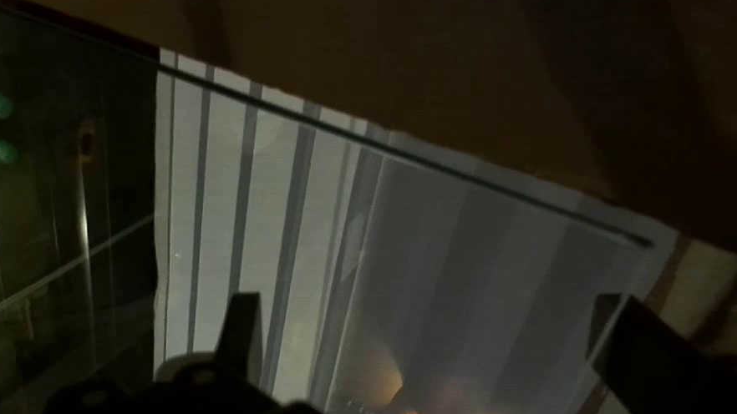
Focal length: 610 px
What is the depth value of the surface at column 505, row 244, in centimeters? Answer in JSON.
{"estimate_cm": 30.9}

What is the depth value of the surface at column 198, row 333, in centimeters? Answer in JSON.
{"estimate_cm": 45.2}

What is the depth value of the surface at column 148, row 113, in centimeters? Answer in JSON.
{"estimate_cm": 37.5}

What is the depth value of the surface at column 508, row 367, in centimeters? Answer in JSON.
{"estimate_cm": 34.1}

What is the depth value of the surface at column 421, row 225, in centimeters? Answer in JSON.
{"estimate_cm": 32.6}

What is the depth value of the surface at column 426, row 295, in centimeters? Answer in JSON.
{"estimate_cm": 34.5}

